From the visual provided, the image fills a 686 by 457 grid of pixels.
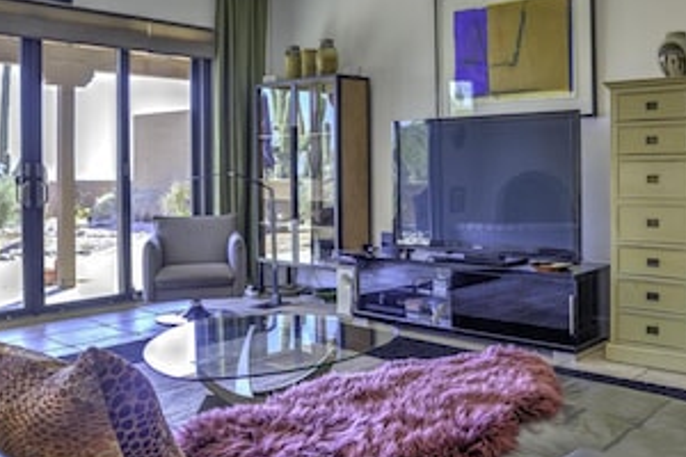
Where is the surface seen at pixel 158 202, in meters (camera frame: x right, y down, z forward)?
(-1.38, -0.22, 5.80)

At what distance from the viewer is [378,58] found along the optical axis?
17.6 feet

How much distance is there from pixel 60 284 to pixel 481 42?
3384 mm

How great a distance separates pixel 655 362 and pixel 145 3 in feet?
14.0

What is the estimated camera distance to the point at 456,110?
190 inches

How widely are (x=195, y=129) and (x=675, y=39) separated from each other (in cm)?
379

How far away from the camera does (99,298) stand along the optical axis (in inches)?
219

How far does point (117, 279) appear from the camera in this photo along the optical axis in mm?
5679

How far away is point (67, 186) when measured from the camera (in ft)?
17.7

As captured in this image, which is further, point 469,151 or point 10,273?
point 10,273

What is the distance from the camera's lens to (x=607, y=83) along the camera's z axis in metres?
3.65

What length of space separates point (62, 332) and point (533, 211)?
3.03m

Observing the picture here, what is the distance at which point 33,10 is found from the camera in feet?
16.3

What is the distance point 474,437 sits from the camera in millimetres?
1602

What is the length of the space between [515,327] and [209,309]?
1688 millimetres

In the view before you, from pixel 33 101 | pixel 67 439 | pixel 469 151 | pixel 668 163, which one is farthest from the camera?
pixel 33 101

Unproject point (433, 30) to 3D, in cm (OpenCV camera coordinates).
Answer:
(65, -140, 495)

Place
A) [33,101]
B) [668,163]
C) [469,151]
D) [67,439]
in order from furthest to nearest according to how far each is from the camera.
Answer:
[33,101] → [469,151] → [668,163] → [67,439]

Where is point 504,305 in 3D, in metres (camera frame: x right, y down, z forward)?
(0.94, 0.44, 4.11)

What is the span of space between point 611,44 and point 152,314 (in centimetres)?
351

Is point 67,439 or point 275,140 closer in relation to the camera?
point 67,439

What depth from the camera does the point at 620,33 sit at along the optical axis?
13.1 ft

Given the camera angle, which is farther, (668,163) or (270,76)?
(270,76)
